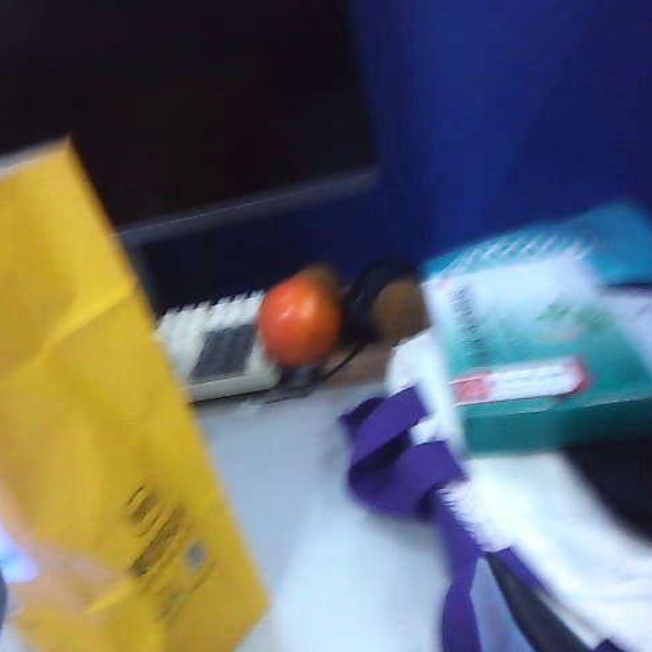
Does the bag seen at <45, 394> lie left or right of the jaws? From the hand's current position, the bag seen at <45, 394> is to the left.
If we only count the gripper's forward direction, how far is the bag seen at <45, 394> from the fingertips? Report lengths in inches. The fingertips would draw level with the bag seen at <45, 394> after a forward move of 5.5 inches.
